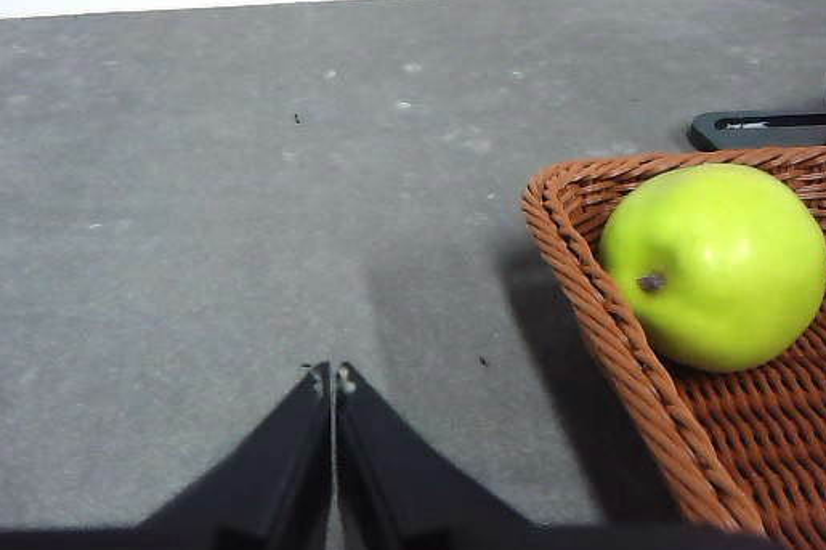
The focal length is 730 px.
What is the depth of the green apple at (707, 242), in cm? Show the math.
Real size: about 7.0 cm
Edge pixels: (661, 175), (783, 352)
Apparent size = sqrt((783 - 661)^2 + (352 - 175)^2) = 215 px
Distance = focal length * real size / apparent size = 730 * 7.0 / 215 = 23.8 cm
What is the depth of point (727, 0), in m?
0.666
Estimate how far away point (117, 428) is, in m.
0.274
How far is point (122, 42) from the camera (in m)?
0.631
